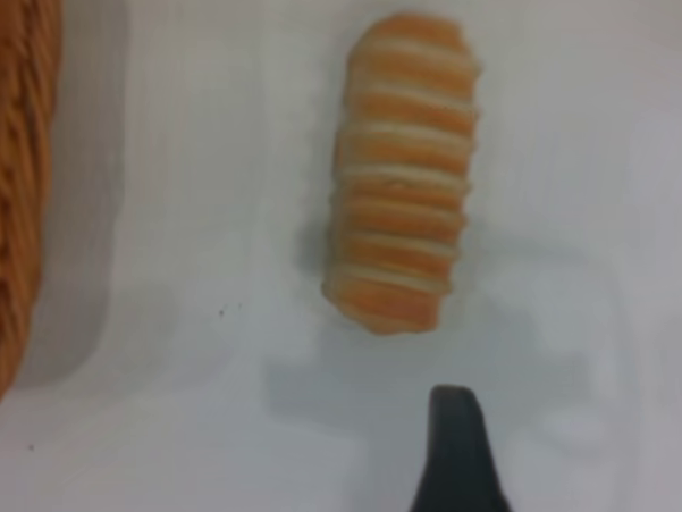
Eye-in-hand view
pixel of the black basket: no black basket visible
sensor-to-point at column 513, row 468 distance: 33.7 cm
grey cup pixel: not visible
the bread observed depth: 29.7 cm
